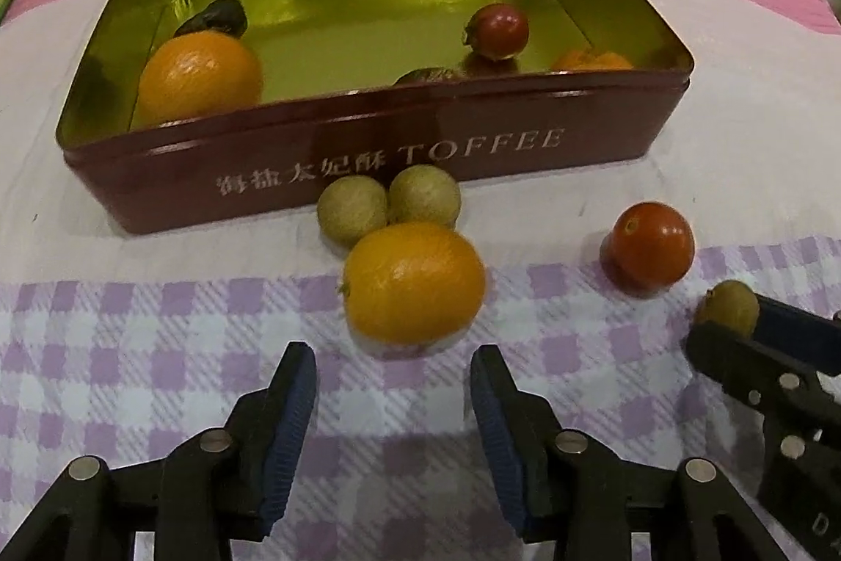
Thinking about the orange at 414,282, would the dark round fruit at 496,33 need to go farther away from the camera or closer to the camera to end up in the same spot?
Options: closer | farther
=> closer
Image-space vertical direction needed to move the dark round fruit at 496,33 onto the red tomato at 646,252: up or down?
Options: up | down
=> down
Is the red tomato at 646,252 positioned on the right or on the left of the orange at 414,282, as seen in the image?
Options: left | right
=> right
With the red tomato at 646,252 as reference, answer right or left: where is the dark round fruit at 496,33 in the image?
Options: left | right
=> left
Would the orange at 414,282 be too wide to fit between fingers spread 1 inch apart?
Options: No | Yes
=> Yes
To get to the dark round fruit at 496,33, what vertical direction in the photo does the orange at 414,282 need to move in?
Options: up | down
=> up
